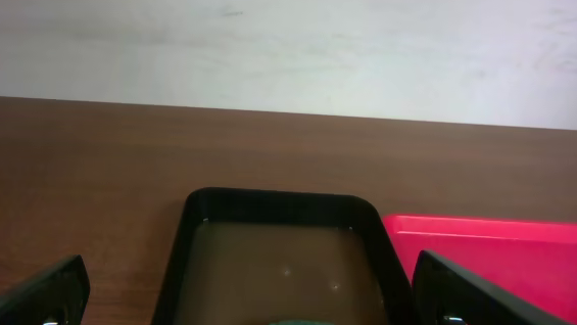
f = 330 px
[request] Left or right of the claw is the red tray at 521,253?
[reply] right
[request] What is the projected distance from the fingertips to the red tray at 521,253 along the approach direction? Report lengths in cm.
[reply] 19.3
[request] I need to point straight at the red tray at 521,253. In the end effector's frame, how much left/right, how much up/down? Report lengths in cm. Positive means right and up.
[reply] [28.2, -17.4]
